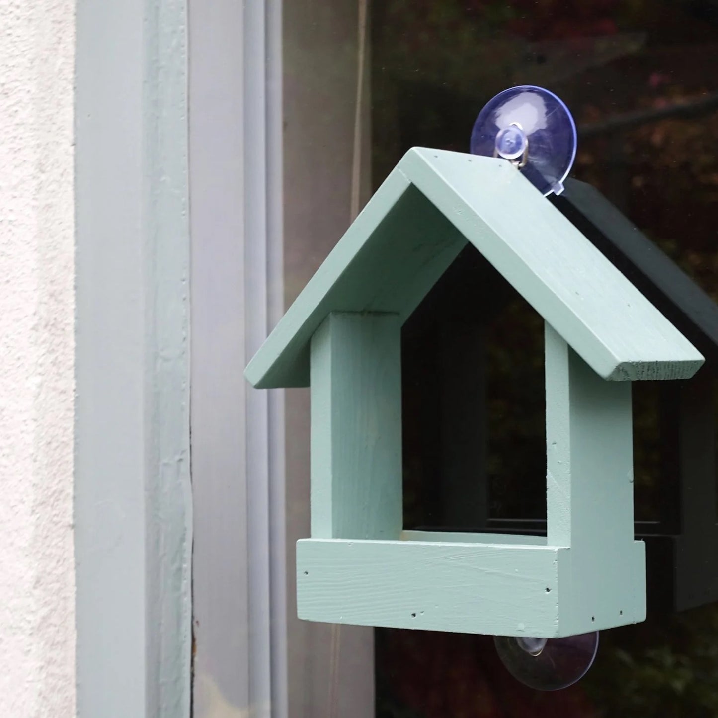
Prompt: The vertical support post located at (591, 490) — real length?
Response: Around 0.118 m, longest side.

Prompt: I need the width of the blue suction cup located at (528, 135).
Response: Around 0.046 m across.

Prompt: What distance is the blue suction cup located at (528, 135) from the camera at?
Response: Approximately 0.750 m.

